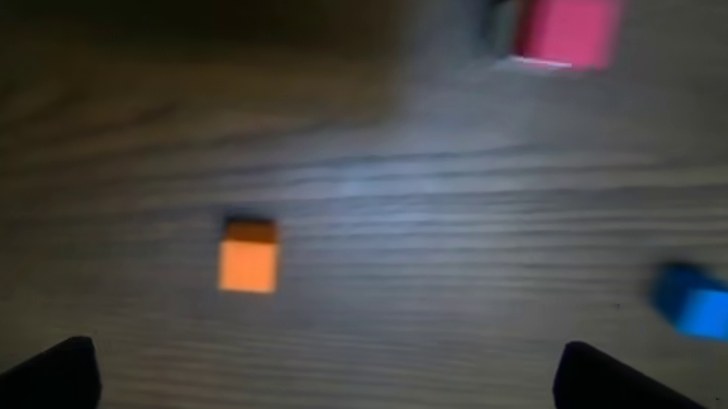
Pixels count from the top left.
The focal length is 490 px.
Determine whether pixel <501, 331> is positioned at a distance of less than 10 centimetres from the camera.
No

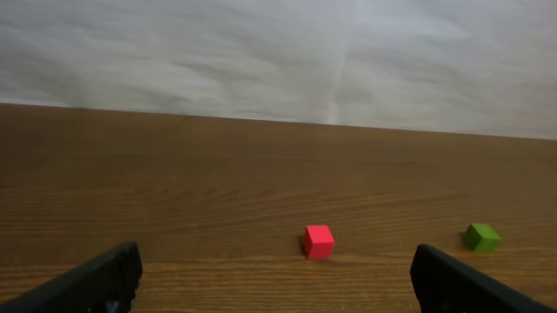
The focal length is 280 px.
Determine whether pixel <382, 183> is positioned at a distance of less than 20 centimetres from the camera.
No

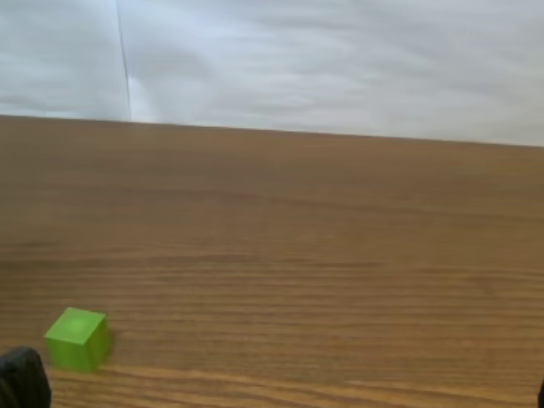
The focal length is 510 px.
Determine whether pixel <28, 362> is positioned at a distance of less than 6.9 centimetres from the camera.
No

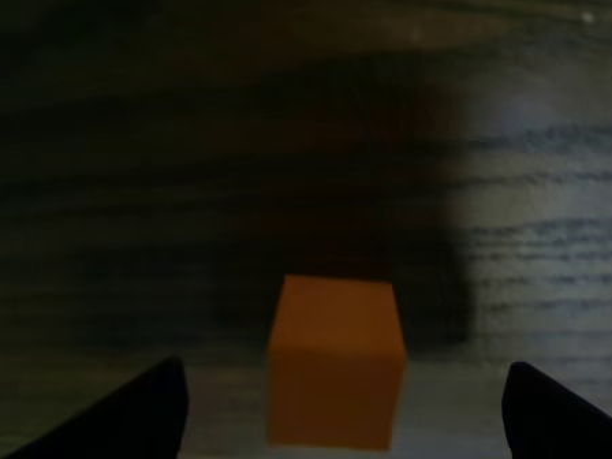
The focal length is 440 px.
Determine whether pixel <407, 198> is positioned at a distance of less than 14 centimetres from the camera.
Yes

